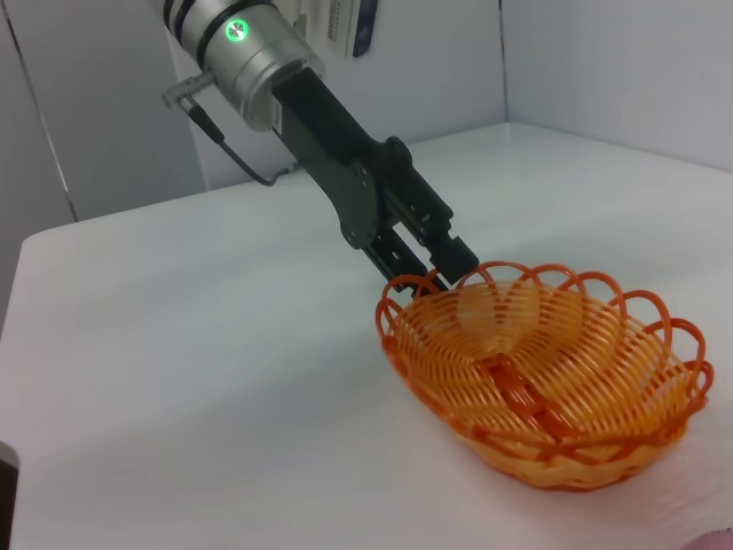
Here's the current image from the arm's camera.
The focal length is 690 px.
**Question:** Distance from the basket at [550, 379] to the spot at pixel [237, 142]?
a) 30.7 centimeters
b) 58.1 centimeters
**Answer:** b) 58.1 centimeters

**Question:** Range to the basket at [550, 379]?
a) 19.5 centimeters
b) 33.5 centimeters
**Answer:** b) 33.5 centimeters

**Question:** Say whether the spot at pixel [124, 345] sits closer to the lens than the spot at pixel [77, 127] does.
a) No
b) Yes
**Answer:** b) Yes

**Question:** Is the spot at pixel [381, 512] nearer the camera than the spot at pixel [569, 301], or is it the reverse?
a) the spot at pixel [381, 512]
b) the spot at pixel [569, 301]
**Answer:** a) the spot at pixel [381, 512]

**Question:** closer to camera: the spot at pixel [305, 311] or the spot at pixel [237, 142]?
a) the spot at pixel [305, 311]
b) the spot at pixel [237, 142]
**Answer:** a) the spot at pixel [305, 311]

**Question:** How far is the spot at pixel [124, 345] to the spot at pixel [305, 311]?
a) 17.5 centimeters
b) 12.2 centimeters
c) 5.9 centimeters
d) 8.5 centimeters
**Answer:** b) 12.2 centimeters

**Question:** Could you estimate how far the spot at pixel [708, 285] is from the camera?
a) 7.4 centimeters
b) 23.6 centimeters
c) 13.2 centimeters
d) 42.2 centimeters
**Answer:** d) 42.2 centimeters

